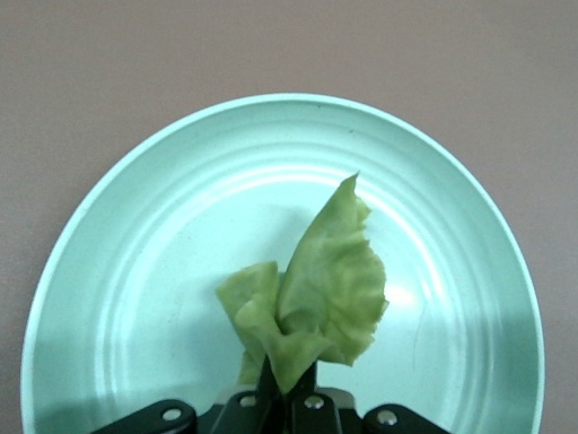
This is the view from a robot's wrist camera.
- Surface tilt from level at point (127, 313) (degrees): 17
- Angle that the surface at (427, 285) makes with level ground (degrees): 12
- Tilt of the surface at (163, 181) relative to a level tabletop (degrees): 36
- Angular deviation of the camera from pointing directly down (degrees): 19
